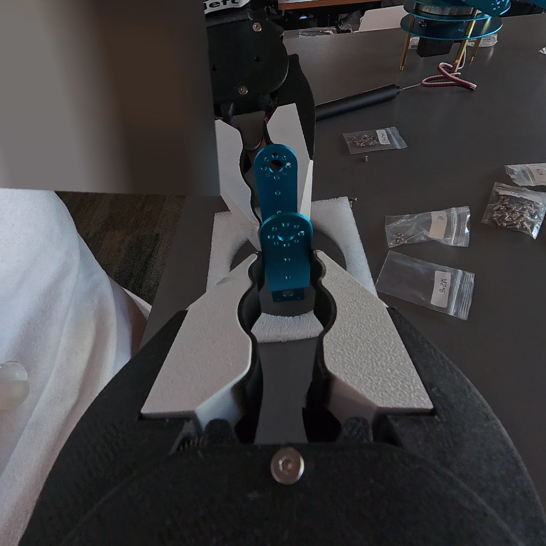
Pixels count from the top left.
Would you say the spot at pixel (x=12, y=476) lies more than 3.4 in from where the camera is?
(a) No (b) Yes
b
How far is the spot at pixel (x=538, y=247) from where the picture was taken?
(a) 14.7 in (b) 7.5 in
b
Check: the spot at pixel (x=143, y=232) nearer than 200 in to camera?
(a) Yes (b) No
a
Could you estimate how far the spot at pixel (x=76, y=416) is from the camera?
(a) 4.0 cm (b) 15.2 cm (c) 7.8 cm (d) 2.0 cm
b
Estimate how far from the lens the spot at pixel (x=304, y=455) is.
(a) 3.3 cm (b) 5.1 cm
b
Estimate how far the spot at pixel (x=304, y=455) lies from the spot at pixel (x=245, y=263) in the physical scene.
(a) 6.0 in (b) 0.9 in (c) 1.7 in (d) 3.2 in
d
